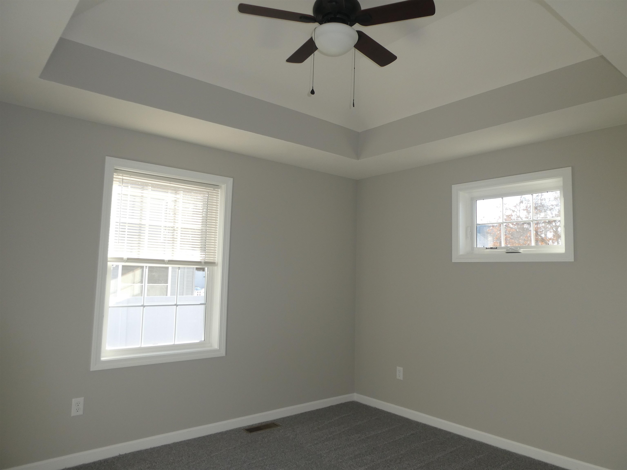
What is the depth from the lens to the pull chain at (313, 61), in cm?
238.0
